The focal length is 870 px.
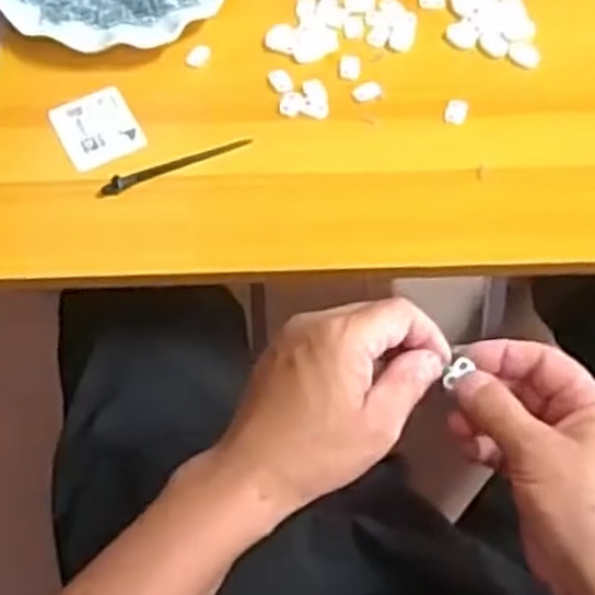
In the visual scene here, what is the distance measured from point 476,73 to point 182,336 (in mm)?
277

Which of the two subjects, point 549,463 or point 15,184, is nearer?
point 549,463

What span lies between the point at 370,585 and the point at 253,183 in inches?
10.56

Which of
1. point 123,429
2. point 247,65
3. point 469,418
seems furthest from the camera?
point 247,65

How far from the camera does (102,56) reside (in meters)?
0.619

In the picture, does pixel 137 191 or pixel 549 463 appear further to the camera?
pixel 137 191

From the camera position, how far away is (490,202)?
573 mm

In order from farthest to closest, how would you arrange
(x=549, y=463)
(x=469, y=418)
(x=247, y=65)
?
(x=247, y=65) > (x=469, y=418) > (x=549, y=463)

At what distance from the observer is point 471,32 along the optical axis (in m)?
0.634

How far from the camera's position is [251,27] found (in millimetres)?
634

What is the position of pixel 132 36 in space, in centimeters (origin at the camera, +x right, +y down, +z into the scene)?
(-11.6, -18.4, 62.1)

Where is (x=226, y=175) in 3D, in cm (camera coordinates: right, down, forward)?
(-4.7, -8.2, 58.5)

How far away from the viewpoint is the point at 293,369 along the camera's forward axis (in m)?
0.414

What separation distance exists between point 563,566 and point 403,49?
0.382 m

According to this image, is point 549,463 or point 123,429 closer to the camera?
point 549,463

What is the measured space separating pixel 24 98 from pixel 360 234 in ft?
0.823

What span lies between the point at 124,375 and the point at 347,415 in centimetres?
21.7

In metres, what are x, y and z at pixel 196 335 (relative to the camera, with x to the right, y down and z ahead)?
(-0.066, 0.025, 0.571)

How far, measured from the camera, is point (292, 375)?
1.357 feet

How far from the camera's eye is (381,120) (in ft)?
1.963

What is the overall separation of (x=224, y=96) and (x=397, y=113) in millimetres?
121

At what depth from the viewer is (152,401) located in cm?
56.6

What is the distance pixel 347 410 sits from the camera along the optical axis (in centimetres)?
40.6
